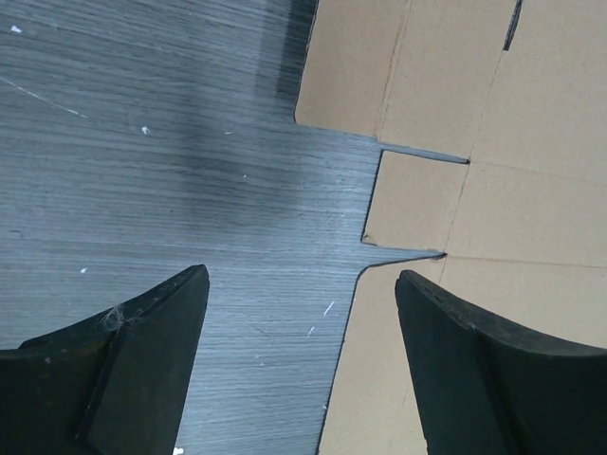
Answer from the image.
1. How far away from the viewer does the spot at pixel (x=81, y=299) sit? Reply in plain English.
The spot at pixel (x=81, y=299) lies at roughly 17.9 centimetres from the camera.
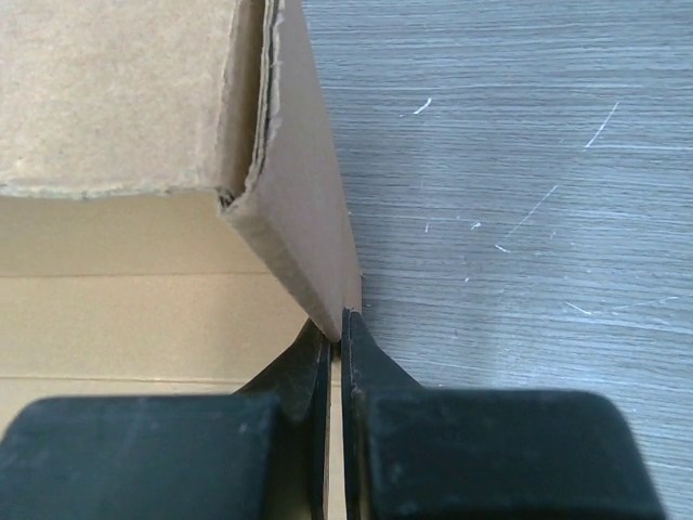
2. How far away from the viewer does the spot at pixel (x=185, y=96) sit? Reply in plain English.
The spot at pixel (x=185, y=96) lies at roughly 6.6 centimetres from the camera.
